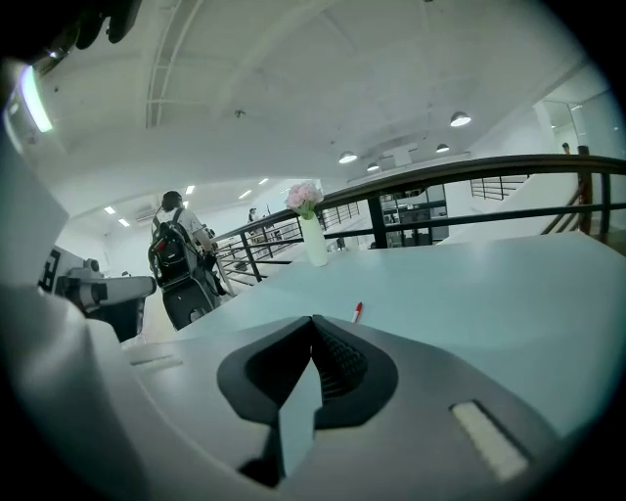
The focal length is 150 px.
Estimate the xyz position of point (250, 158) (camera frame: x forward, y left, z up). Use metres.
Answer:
(3.134, 1.504, 2.091)

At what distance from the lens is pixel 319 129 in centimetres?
347.0

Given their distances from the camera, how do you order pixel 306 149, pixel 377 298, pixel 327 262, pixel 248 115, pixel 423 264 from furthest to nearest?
pixel 306 149, pixel 248 115, pixel 327 262, pixel 423 264, pixel 377 298

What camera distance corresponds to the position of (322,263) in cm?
53.8

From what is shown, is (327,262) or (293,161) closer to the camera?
(327,262)

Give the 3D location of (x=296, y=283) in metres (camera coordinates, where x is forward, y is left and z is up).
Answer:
(0.459, 0.052, -0.123)

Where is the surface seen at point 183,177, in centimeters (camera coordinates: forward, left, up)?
(231.5, 267.3, 137.9)

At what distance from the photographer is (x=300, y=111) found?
2697mm

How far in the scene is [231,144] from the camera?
8.619 feet

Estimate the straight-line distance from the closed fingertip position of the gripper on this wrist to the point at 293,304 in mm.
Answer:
259

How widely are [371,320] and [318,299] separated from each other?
0.139 metres

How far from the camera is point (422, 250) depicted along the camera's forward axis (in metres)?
0.425

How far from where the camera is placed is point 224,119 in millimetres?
2169

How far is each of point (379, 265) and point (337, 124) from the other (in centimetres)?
462.6

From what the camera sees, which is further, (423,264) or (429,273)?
(423,264)

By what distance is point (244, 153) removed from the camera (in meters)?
2.942

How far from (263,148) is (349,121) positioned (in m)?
2.521

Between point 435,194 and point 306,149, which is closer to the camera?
point 306,149

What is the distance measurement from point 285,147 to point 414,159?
201.48 inches

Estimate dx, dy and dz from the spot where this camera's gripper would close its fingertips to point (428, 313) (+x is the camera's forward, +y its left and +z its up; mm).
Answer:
(91, -201, -63)

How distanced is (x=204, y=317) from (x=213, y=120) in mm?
3533

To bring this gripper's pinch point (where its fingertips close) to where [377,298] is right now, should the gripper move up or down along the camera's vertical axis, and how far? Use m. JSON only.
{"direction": "down", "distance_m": 0.060}

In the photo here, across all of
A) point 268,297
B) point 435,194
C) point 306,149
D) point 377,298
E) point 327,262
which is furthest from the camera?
point 435,194

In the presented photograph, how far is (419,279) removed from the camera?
0.293 metres

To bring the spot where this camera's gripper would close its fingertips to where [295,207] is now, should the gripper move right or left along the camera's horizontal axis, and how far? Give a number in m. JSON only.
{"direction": "left", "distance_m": 0.046}

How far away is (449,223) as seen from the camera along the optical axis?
0.518 m

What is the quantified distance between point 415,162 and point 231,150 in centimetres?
659.2
